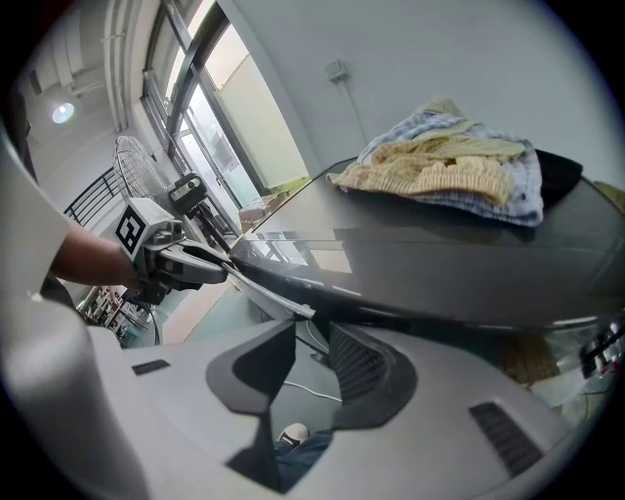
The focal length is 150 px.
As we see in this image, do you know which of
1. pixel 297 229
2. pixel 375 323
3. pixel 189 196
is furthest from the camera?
pixel 189 196

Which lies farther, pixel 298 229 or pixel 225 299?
pixel 225 299

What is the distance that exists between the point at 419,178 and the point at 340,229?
84 mm

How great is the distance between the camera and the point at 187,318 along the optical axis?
1.586 metres

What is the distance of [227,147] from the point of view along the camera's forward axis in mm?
1457

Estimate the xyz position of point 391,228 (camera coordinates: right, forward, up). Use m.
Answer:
(0.071, 0.122, 0.018)

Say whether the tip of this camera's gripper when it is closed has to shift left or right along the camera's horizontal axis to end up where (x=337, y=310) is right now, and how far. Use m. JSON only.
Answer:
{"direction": "right", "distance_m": 0.025}

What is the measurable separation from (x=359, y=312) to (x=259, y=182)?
6.175 ft

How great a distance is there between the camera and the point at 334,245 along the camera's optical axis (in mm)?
124

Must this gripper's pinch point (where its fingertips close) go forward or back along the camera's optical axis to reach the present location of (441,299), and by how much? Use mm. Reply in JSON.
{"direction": "back", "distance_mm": 52}

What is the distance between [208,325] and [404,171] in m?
2.060

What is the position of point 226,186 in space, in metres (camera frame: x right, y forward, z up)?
(-1.316, 1.982, 0.952)

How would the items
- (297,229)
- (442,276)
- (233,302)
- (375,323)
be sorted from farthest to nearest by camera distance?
(233,302) → (297,229) → (375,323) → (442,276)

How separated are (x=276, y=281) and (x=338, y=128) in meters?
0.811

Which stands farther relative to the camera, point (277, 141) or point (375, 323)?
point (277, 141)

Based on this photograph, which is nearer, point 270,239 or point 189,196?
point 270,239

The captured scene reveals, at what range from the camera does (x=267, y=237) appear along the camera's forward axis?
183 mm

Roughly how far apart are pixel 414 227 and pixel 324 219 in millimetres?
91

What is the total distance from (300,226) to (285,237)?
24mm

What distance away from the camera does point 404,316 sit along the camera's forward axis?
0.212 feet

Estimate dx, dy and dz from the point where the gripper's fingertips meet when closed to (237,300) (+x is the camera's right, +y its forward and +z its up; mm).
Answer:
(-843, 1433, -554)

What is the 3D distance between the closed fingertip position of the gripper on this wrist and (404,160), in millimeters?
168

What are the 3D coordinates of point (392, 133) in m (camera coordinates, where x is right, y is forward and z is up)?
(0.109, 0.154, 0.155)

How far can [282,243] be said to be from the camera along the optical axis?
6.01 inches

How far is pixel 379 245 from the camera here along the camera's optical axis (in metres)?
0.111

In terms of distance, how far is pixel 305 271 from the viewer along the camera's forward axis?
0.378ft

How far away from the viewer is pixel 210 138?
1.461 m
